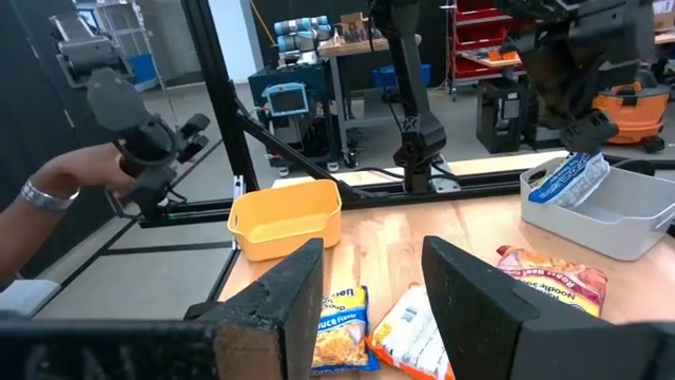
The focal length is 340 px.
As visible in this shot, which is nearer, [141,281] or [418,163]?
[418,163]

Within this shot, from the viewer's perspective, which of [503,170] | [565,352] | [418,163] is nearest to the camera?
[565,352]

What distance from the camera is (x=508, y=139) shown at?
2.769 m

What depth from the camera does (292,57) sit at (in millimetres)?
2635

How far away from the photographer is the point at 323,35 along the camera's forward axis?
2.847 metres

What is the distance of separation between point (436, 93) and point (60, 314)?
4.334m

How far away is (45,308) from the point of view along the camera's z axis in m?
1.888

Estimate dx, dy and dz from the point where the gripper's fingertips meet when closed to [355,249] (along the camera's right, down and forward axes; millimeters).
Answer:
(19, 84, 498)

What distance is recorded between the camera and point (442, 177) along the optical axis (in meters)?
0.729

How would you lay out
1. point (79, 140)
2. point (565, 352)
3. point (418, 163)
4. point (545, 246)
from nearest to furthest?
point (565, 352)
point (545, 246)
point (418, 163)
point (79, 140)

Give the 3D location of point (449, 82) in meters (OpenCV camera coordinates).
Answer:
(1.321, -1.301, 4.053)

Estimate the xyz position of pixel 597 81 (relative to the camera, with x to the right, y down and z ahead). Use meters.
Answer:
(0.339, -0.144, 0.442)

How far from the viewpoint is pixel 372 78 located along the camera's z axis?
11.235 ft

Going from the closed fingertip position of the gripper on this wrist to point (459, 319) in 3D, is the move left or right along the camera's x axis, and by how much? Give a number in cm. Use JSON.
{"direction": "right", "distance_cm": 1.8}

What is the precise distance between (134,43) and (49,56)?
1955 millimetres

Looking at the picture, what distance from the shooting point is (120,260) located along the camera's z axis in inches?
87.43

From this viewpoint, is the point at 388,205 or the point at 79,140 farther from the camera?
the point at 79,140

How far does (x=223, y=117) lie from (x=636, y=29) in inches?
23.77

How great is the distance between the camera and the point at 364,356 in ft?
1.272

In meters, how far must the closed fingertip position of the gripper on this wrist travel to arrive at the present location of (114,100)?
0.360

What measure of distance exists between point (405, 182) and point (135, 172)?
0.499 metres

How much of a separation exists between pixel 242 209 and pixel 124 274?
6.133 ft

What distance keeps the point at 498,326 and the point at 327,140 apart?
295.4 cm

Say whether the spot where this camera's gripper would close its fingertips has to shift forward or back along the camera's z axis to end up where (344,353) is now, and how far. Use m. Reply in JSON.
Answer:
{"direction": "forward", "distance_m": 0.277}

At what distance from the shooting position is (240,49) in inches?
169.79

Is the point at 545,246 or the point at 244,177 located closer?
the point at 545,246

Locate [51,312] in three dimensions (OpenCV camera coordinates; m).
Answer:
(-1.585, 0.665, 1.855)
